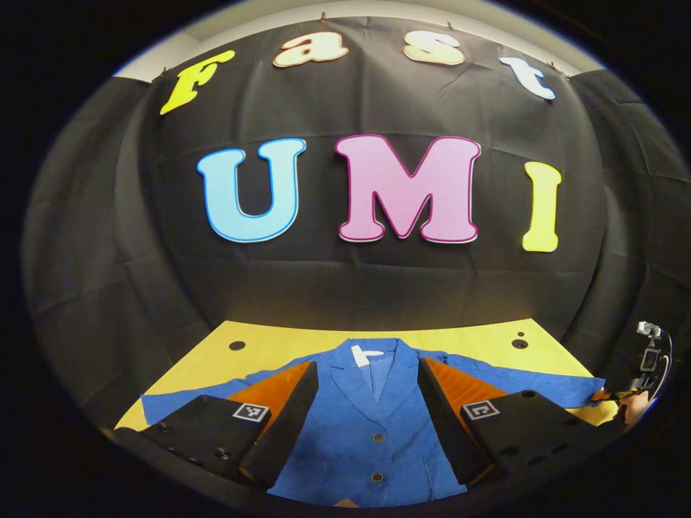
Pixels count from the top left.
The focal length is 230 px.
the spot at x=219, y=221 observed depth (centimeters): 60.8
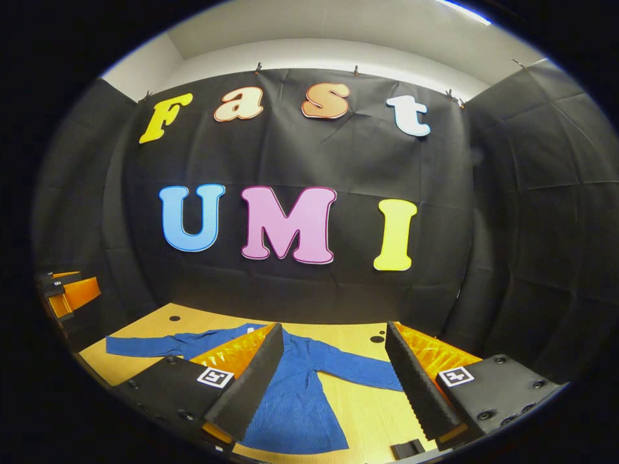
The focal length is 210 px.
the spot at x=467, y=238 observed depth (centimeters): 77.0
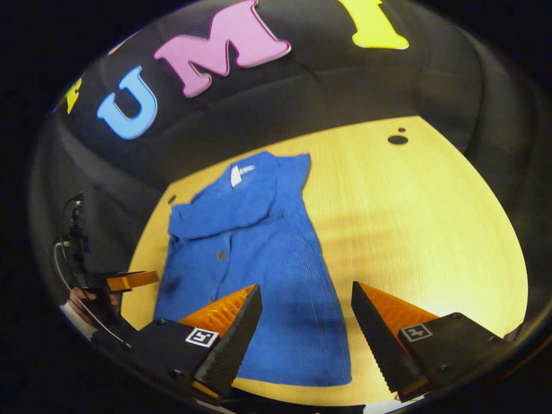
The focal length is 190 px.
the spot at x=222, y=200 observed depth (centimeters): 47.6
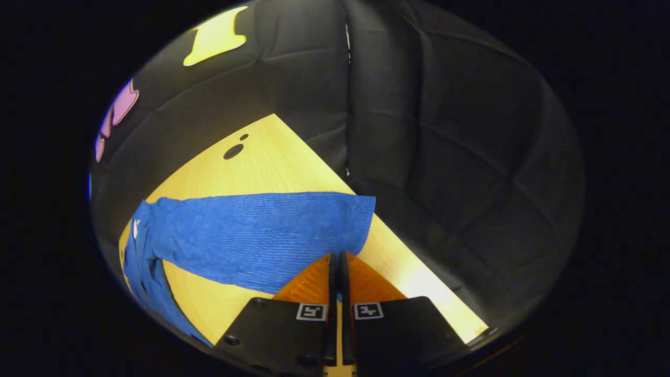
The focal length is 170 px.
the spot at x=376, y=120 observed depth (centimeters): 52.1
